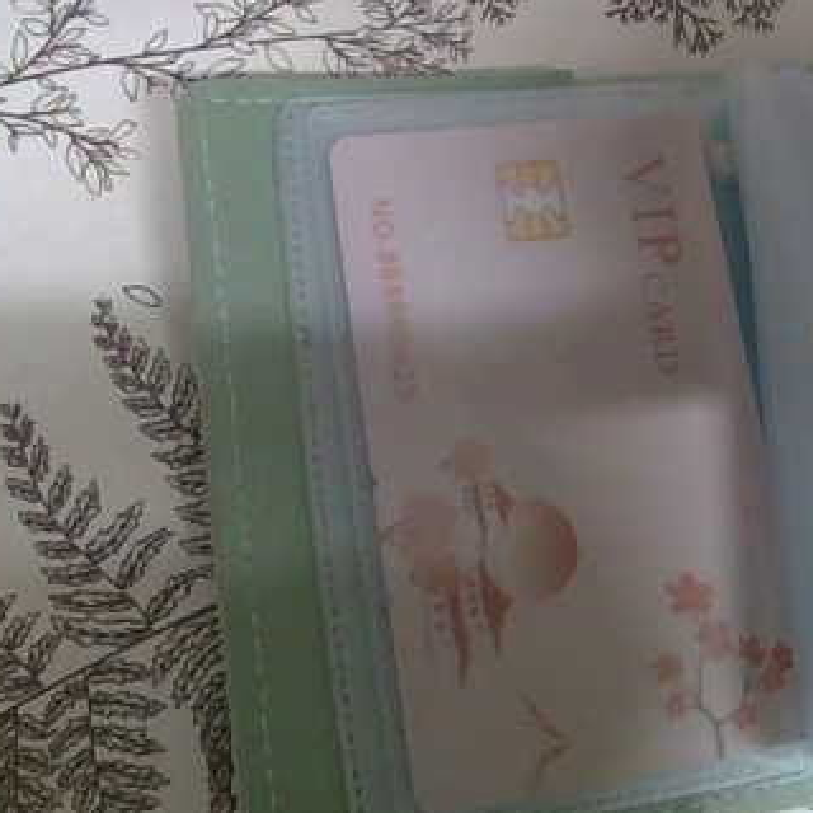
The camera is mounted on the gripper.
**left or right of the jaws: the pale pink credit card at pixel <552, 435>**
Right

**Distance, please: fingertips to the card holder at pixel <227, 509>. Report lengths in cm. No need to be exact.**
4 centimetres

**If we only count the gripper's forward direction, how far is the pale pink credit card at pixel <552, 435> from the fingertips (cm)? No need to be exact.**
4 centimetres

